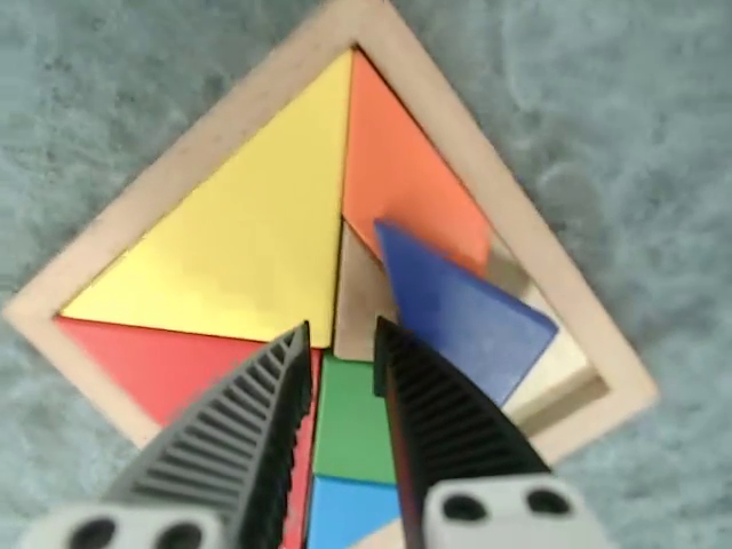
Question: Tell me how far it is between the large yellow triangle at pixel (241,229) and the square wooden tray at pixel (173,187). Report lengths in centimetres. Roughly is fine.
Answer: About 2 centimetres

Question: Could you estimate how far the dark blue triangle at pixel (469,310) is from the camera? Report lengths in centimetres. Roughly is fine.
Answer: About 12 centimetres

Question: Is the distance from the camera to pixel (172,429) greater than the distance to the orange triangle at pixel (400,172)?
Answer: No

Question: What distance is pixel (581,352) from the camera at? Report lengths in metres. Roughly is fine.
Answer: About 0.13 metres

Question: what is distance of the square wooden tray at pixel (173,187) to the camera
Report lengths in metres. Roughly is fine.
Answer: About 0.12 metres

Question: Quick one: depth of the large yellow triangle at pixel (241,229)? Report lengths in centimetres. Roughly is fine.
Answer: About 12 centimetres

